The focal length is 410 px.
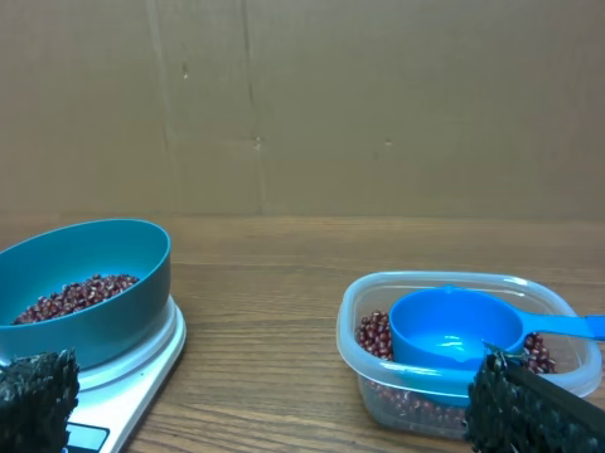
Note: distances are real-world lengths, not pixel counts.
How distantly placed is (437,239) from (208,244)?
1.025 feet

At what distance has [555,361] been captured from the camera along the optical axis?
289 millimetres

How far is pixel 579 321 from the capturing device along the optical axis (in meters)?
0.269

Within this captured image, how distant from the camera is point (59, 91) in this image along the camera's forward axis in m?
0.620

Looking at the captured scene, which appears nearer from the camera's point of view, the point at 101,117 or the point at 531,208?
the point at 531,208

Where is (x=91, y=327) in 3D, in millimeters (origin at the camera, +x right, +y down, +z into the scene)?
(-147, 70, 275)

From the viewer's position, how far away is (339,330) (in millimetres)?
288

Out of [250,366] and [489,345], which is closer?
[489,345]

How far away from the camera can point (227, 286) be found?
0.471 meters

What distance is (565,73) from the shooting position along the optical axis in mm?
512

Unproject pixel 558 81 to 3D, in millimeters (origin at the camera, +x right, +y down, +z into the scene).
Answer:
(314, -179, 516)

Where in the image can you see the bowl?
(67, 316)

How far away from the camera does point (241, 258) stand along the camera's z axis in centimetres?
53.0

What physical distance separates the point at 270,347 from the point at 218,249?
0.215 m

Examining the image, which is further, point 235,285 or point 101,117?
point 101,117

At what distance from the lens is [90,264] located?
0.404m

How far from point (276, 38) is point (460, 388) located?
0.476 meters

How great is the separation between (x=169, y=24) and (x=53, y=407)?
58.8 centimetres
